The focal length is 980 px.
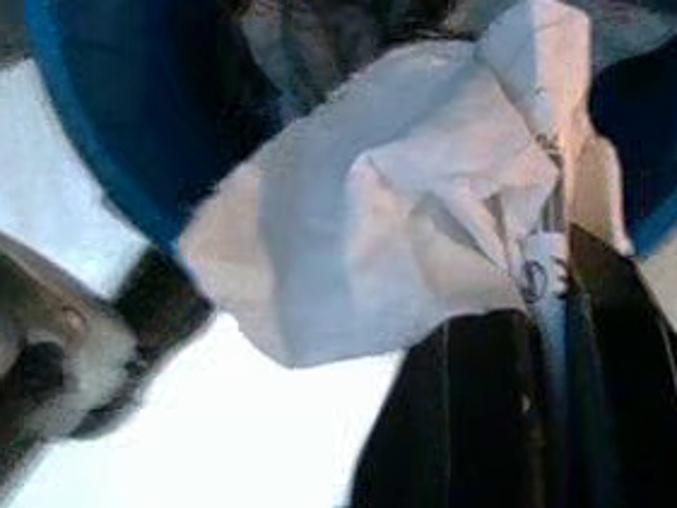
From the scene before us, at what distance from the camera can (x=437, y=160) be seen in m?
0.102

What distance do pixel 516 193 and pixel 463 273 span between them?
1.0cm

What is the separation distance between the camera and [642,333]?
80mm

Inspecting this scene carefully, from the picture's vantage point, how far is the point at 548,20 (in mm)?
112

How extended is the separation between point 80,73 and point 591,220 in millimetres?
321

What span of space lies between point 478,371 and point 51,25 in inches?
12.57

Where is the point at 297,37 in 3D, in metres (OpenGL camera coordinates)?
(-0.016, 0.084, -0.376)

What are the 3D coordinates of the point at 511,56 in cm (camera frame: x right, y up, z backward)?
(1.9, 2.2, -10.5)

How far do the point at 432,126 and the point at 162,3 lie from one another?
1.175 feet

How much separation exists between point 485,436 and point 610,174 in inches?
1.27

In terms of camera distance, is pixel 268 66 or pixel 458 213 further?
pixel 268 66

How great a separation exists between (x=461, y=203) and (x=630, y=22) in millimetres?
294

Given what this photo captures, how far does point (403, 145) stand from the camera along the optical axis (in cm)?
10.5

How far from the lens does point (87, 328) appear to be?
0.376 meters

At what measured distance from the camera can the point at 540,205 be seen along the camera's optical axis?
0.095 meters

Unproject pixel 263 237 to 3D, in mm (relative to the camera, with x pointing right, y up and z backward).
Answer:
(-9, 2, -120)

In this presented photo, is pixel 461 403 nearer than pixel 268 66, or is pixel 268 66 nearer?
pixel 461 403

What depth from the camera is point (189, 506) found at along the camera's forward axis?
0.643 metres

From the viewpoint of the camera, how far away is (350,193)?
0.353 ft

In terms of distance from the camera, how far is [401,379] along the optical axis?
0.312 ft
